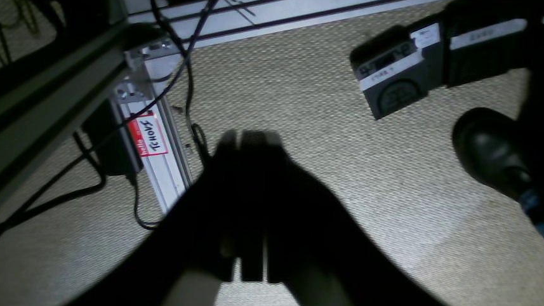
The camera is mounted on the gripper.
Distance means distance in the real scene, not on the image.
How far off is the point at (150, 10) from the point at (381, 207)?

About 64.1cm

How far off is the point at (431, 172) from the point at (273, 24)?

About 52.7cm

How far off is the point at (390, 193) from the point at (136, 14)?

About 63.7cm

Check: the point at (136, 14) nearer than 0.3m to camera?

No

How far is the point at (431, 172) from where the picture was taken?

About 78.8cm

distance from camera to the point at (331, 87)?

About 68.9cm

